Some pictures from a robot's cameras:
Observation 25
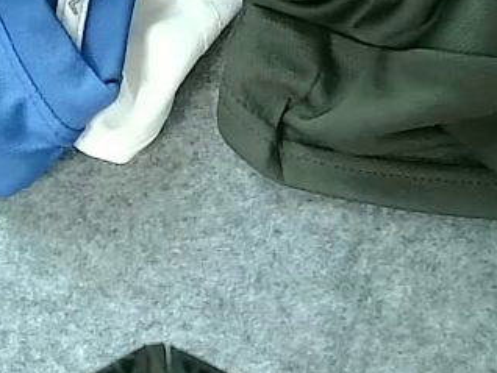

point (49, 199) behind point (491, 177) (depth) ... 4.6 centimetres
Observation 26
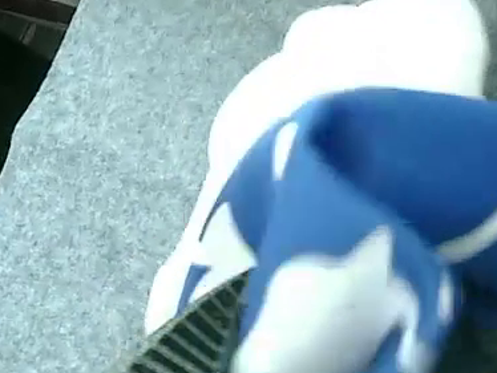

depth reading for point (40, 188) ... 38.4 centimetres
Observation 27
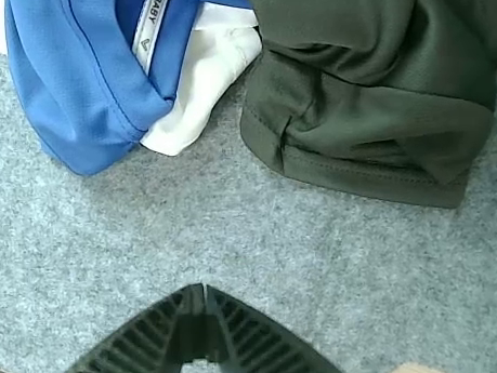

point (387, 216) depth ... 24.0 centimetres
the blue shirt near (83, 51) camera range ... 22.4 centimetres
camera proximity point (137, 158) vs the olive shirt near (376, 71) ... the olive shirt near (376, 71)
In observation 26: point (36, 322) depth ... 36.1 centimetres
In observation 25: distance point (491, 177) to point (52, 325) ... 17.1 centimetres
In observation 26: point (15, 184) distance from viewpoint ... 39.3 centimetres
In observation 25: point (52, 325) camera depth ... 27.4 centimetres
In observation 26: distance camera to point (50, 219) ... 37.5 centimetres
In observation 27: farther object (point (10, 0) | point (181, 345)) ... point (10, 0)
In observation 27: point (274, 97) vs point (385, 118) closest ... point (385, 118)
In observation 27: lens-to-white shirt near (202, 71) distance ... 23.7 centimetres
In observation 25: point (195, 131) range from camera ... 25.9 centimetres
